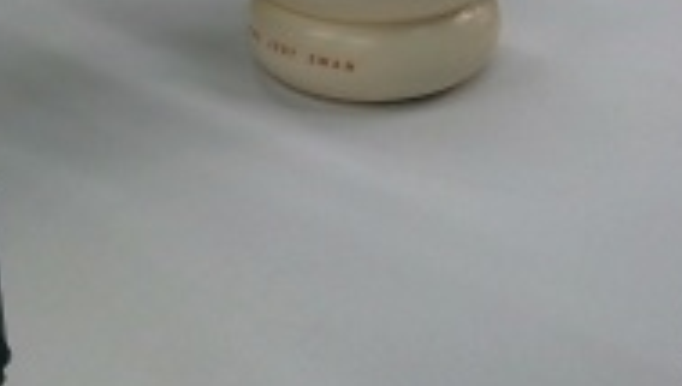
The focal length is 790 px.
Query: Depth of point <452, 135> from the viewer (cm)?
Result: Close to 28.4 cm.
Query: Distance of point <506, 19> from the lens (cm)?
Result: It's 37.0 cm away.
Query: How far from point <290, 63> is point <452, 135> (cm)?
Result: roughly 6.6 cm
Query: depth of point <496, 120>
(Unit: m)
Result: Roughly 0.293 m.
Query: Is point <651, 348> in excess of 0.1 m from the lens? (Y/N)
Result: Y
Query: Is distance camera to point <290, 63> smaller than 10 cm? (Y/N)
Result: N
